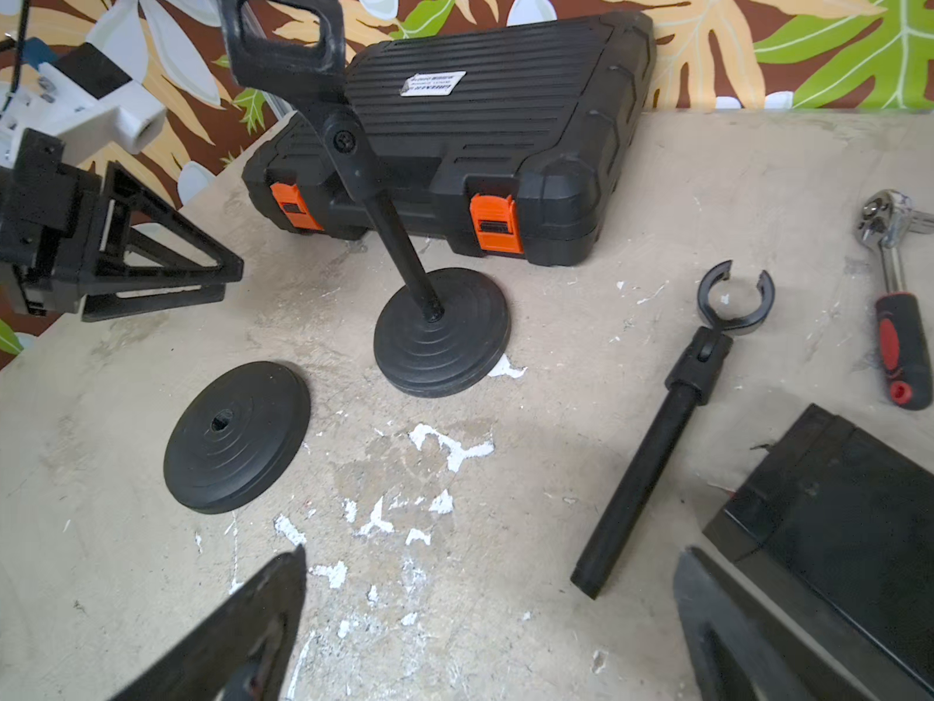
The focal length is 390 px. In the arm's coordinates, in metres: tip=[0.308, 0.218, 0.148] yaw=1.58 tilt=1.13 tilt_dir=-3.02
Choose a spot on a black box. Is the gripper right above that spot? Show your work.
Black box: at (897, 547)
Where the gripper would land: (549, 628)
Error right in the picture ≈ 0.137 m
Error up in the picture ≈ 0.020 m
Picture right, in the arm's axes = (cos(yaw), sin(yaw)) = (cos(1.58), sin(1.58)) = (-0.009, 1.000)
Picture up, in the arm's axes = (-sin(yaw), cos(yaw)) = (-1.000, -0.009)
Move = error right · picture right + error up · picture up = 0.137 · (-0.009, 1.000) + 0.020 · (-1.000, -0.009) = (-0.021, 0.137) m
New position = tip + move = (0.308, 0.218) + (-0.021, 0.137) = (0.287, 0.355) m
Distance to move = √((-0.021)² + 0.137²) = 0.139 m
Lined up (within 0.02 m)? 0.139 ≥ 0.02, so no
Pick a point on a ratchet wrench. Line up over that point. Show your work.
Ratchet wrench: at (897, 316)
Where the gripper would land: (549, 628)
Error right in the picture ≈ 0.213 m
Error up in the picture ≈ 0.137 m
Picture right, in the arm's axes = (cos(yaw), sin(yaw)) = (cos(1.58), sin(1.58)) = (-0.009, 1.000)
Picture up, in the arm's axes = (-sin(yaw), cos(yaw)) = (-1.000, -0.009)
Move = error right · picture right + error up · picture up = 0.213 · (-0.009, 1.000) + 0.137 · (-1.000, -0.009) = (-0.139, 0.212) m
New position = tip + move = (0.308, 0.218) + (-0.139, 0.212) = (0.169, 0.430) m
Distance to move = √((-0.139)² + 0.212²) = 0.254 m
Lined up to begin with (within 0.02 m)? 0.254 ≥ 0.02, so no
